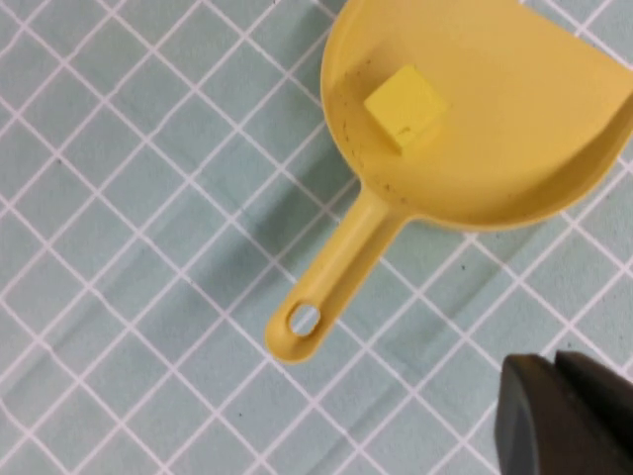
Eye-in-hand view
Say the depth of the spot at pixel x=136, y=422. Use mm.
393 mm
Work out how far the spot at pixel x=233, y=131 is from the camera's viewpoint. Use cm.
40.5 cm
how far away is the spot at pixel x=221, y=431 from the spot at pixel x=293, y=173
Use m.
0.174 m
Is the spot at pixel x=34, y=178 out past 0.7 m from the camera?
no
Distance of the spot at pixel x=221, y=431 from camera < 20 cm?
no
